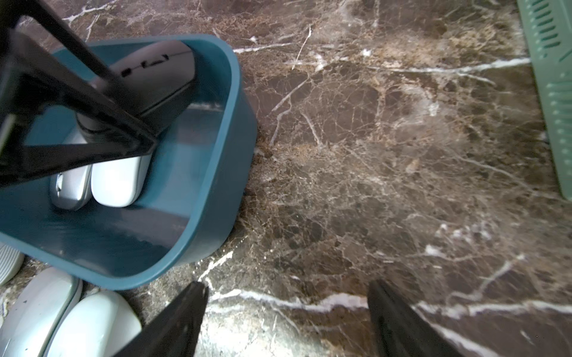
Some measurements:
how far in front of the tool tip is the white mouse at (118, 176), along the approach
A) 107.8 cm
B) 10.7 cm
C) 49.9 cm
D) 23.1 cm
B

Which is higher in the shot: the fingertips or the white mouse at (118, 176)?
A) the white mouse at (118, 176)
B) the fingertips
A

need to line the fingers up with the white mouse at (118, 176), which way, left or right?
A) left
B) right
A

